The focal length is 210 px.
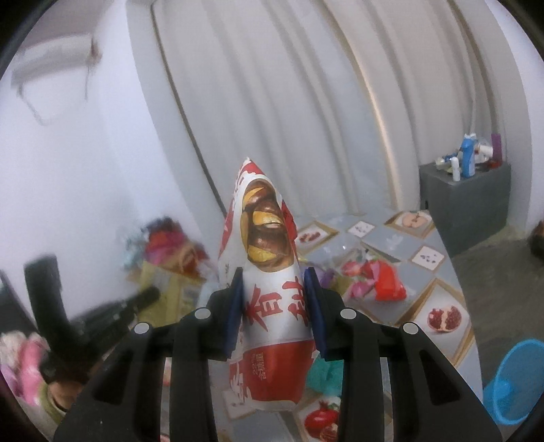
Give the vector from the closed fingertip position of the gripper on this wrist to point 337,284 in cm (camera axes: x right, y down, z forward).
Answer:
(11.4, 7.9, 25.8)

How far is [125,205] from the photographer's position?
52.06 inches

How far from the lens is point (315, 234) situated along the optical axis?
0.593m

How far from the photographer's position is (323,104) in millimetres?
995

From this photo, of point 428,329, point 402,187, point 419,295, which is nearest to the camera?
point 428,329

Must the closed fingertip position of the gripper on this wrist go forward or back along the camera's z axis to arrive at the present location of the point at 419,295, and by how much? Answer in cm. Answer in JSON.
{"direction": "forward", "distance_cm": 14.7}

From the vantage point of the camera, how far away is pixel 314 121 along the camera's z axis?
3.454 ft

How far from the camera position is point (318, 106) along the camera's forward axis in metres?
1.029

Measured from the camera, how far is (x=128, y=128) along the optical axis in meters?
1.084

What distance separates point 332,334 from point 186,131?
1566 millimetres

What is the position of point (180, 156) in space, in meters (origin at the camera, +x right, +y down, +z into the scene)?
(-0.659, -0.466, 1.260)

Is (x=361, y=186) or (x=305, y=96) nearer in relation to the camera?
(x=305, y=96)

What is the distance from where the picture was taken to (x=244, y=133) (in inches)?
47.04

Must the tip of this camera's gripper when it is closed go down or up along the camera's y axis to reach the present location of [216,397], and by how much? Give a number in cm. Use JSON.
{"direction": "down", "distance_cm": 23.7}

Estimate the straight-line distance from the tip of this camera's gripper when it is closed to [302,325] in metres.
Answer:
0.040

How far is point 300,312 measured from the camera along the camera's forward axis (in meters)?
0.096

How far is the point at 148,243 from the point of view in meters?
1.242

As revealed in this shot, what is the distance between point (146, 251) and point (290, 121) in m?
1.246

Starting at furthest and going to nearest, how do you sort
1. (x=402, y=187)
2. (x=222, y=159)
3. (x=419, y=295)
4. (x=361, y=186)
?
(x=222, y=159) > (x=361, y=186) > (x=402, y=187) > (x=419, y=295)

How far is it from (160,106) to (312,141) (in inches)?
41.06

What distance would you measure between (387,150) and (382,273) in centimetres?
85.4

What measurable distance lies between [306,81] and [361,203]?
2.539 ft

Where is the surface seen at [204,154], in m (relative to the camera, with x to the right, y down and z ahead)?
(-0.505, -0.489, 1.330)

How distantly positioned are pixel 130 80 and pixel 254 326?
1666mm

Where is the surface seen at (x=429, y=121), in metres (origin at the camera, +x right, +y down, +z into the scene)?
(0.817, -0.561, 0.802)

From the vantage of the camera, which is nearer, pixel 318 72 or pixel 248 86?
pixel 318 72
